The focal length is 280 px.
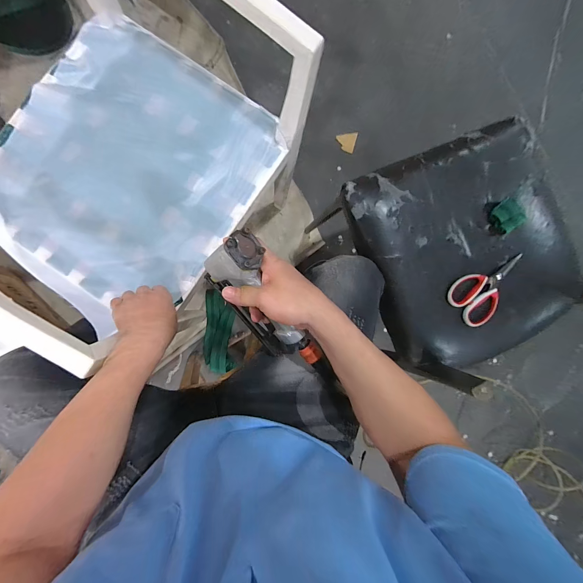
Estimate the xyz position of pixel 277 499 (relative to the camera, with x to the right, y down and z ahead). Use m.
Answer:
(-0.014, 0.197, 0.265)

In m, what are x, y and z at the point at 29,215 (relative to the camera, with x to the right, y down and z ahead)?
(-0.500, -0.146, 0.515)

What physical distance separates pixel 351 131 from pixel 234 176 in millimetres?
717

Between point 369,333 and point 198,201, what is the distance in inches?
16.54

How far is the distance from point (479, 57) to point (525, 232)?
3.089 ft

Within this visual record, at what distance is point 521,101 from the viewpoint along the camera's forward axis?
1046 millimetres

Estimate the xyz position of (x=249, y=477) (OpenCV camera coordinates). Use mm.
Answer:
(-46, 198, 297)

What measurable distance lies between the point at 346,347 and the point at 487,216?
0.469 meters

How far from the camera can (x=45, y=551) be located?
0.240m

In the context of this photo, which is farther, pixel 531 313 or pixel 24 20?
pixel 24 20

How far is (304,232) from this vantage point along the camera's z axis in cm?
100.4

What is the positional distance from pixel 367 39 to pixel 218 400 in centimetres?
139.8

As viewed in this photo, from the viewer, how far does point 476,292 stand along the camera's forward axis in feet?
1.887

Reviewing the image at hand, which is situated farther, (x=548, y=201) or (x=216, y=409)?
(x=548, y=201)

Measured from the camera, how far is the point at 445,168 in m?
0.580

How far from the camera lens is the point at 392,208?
1.863ft

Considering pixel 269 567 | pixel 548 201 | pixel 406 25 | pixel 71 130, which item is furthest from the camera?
pixel 406 25

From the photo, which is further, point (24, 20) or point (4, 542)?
point (24, 20)

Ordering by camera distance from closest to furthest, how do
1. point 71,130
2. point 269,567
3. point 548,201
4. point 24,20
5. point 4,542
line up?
1. point 269,567
2. point 4,542
3. point 71,130
4. point 548,201
5. point 24,20

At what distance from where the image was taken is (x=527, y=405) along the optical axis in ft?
3.126

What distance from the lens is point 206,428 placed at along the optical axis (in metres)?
0.379

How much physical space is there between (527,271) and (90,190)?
90.9 cm

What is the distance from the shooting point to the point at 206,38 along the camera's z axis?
916 millimetres
